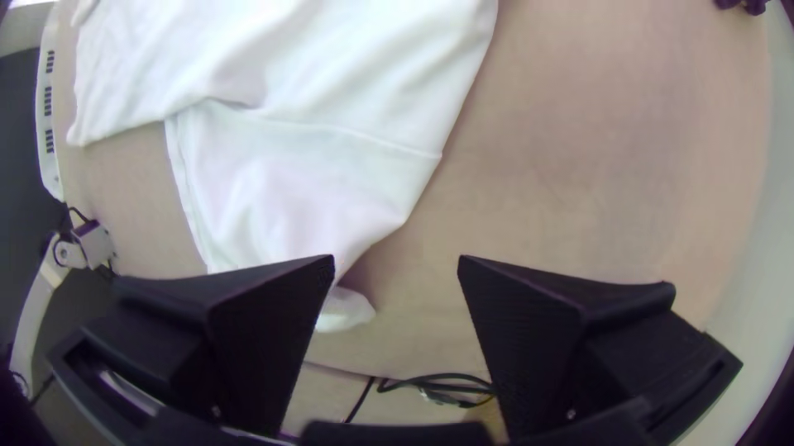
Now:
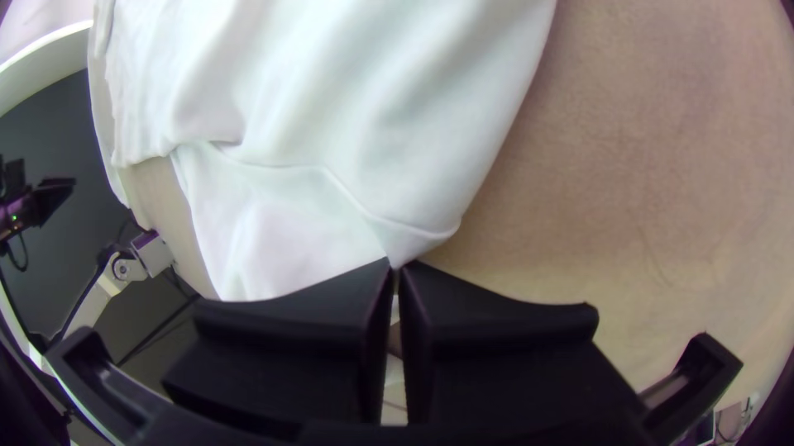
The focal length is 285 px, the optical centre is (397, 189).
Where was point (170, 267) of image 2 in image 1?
[107, 263]
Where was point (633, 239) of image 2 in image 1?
[529, 169]
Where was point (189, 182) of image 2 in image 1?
[193, 139]
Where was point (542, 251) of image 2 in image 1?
[473, 178]
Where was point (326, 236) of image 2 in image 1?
[326, 174]
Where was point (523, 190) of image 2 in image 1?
[461, 138]
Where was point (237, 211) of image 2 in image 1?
[244, 161]
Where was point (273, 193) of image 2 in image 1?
[285, 143]
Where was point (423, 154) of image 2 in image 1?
[408, 112]
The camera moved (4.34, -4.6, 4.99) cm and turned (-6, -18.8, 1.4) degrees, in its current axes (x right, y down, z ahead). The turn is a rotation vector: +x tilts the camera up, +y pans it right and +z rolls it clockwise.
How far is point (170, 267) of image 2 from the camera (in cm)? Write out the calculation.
Same point in image 1: (107, 263)
Lens distortion: too large to triangulate
Depth by eye ≈ 39.3 cm
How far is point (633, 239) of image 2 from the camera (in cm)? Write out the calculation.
Same point in image 1: (529, 169)
Lens distortion: too large to triangulate
Depth by eye ≈ 7.1 cm
